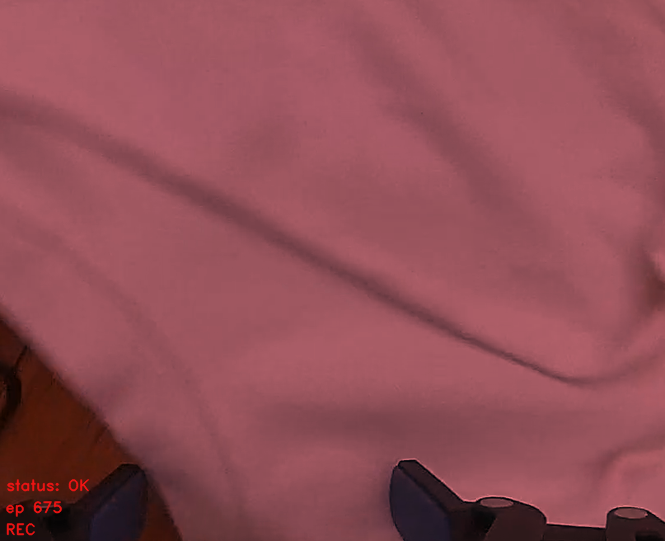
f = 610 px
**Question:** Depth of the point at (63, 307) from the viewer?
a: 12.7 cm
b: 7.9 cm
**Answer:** a: 12.7 cm

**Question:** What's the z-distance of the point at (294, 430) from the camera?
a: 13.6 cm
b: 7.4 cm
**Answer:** a: 13.6 cm

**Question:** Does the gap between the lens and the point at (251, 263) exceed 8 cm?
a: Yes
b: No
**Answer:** a: Yes

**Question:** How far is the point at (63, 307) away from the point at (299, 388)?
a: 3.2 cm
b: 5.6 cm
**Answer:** b: 5.6 cm

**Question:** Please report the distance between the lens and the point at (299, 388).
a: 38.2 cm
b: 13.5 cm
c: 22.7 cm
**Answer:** b: 13.5 cm

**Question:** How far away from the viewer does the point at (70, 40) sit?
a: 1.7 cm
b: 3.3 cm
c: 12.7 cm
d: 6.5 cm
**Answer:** c: 12.7 cm

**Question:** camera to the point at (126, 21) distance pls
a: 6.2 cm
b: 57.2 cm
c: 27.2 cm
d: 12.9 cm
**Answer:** d: 12.9 cm

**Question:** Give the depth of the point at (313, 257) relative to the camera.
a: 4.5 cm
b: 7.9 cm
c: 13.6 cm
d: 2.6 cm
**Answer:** c: 13.6 cm

